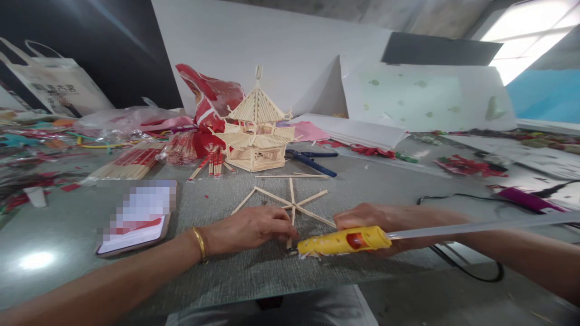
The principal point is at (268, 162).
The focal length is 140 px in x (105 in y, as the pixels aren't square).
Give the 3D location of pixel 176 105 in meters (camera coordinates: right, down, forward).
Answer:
(-0.491, -0.402, 0.762)

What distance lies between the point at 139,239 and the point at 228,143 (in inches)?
10.40

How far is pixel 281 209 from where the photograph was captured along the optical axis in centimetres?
22.1

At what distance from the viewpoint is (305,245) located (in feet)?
0.589

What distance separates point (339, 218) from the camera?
0.642ft

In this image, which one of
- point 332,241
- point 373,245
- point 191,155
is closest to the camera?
point 373,245

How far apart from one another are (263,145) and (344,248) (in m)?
0.254

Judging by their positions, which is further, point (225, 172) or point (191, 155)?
point (191, 155)

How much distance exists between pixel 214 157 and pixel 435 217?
0.453m

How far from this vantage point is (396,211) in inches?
6.64

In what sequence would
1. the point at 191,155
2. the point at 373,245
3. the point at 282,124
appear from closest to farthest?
1. the point at 373,245
2. the point at 191,155
3. the point at 282,124

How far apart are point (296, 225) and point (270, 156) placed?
25.6cm

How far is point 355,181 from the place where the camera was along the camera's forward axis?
0.370 meters

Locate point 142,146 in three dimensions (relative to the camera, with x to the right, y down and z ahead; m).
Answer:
(-0.382, -0.064, 0.433)

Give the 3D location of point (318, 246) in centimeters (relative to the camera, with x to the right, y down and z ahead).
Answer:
(5.9, 13.2, 16.8)

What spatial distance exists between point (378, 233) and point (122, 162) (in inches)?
20.76

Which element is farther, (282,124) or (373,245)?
(282,124)

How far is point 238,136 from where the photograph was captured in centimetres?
35.2

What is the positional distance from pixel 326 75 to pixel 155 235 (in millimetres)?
1114

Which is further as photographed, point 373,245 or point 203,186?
point 203,186

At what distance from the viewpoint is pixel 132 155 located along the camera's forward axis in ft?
1.272

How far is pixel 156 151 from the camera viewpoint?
41.4 centimetres

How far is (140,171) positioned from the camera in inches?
13.48
